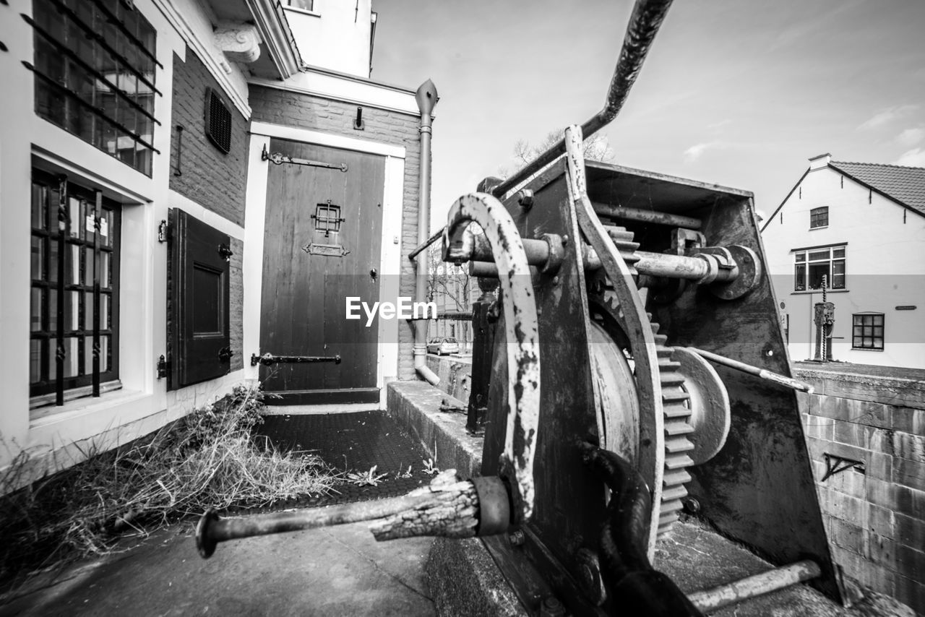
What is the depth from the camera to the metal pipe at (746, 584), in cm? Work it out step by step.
Opposite edges: (693, 605), (819, 567)
Actual size across the line of sight: about 36.7 cm
Size in the image = sqrt((819 - 693)^2 + (605 - 567)^2) = 132 px
Focal length: about 380 px
Distance from the camera = focal length * actual size / size in the image = 380 * 36.7 / 132 = 105.7 cm
